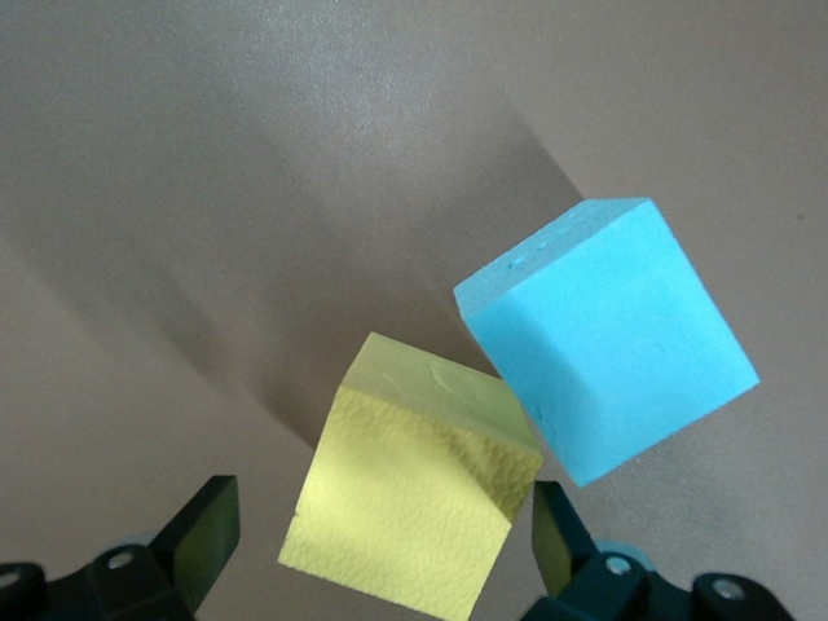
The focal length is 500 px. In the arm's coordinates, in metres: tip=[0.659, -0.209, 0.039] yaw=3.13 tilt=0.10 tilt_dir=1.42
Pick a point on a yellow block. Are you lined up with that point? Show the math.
Yellow block: at (427, 462)
Going straight down, the gripper lands at: (386, 505)
Offset right in the image ~ 0.014 m
Offset up in the image ~ 0.027 m
Image right, in the arm's axes = (cos(yaw), sin(yaw)) = (cos(3.13), sin(3.13)) = (-1.000, 0.012)
Image up, in the arm's axes = (-sin(yaw), cos(yaw)) = (-0.012, -1.000)
Move = offset right * image right + offset up * image up = 0.014 * (-1.000, 0.012) + 0.027 * (-0.012, -1.000) = (-0.014, -0.027) m
Target = tip + move = (0.659, -0.209) + (-0.014, -0.027) = (0.645, -0.236) m
Distance to move = sqrt((-0.014)**2 + (-0.027)**2) = 0.030 m
Lined up (within 0.02 m)? 0.030 >= 0.02, so no
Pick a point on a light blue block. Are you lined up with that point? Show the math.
Light blue block: at (597, 320)
Going straight down, the gripper lands at: (386, 505)
Offset right in the image ~ 0.058 m
Offset up in the image ~ 0.066 m
Image right, in the arm's axes = (cos(yaw), sin(yaw)) = (cos(3.13), sin(3.13)) = (-1.000, 0.012)
Image up, in the arm's axes = (-sin(yaw), cos(yaw)) = (-0.012, -1.000)
Move = offset right * image right + offset up * image up = 0.058 * (-1.000, 0.012) + 0.066 * (-0.012, -1.000) = (-0.059, -0.065) m
Target = tip + move = (0.659, -0.209) + (-0.059, -0.065) = (0.600, -0.274) m
Distance to move = sqrt((-0.059)**2 + (-0.065)**2) = 0.088 m
Lined up (within 0.02 m)? 0.088 >= 0.02, so no
